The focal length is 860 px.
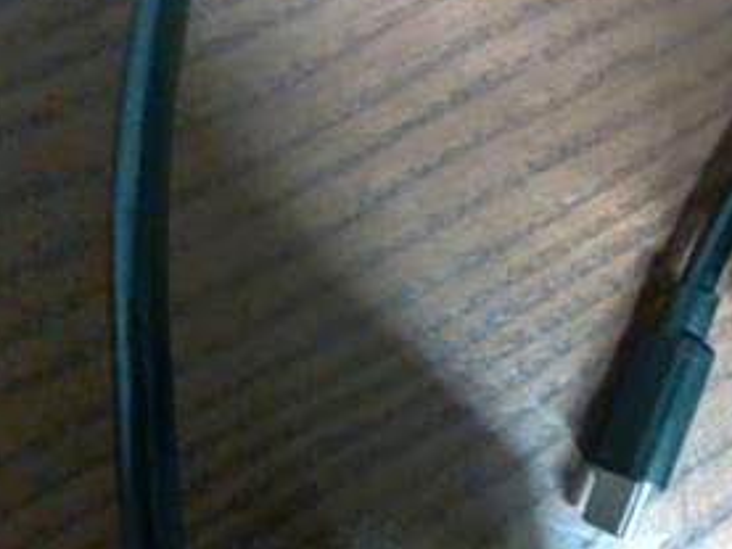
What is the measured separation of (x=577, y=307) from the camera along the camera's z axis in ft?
0.341

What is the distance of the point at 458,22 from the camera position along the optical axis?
0.099m

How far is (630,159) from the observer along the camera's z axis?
106mm

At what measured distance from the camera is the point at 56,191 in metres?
0.088

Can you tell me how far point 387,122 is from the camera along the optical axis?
0.097 metres

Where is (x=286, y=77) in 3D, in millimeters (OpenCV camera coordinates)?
(-8, -20, 94)

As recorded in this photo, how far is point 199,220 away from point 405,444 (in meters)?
0.033

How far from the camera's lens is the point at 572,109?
0.339ft

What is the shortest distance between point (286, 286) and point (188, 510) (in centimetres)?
2.6

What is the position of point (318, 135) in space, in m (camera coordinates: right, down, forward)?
(-0.005, -0.015, 0.095)

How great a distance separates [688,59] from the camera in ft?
0.353

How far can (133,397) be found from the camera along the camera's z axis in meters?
0.086

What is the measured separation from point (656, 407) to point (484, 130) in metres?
0.040

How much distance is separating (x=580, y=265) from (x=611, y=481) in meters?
0.027

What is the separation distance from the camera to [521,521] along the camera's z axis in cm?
10.2

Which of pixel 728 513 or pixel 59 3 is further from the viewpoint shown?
pixel 728 513

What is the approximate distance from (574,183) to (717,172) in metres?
0.022

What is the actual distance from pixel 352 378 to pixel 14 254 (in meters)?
0.035

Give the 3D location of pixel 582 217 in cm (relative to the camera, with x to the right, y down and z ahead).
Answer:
(2.7, -0.7, 10.4)
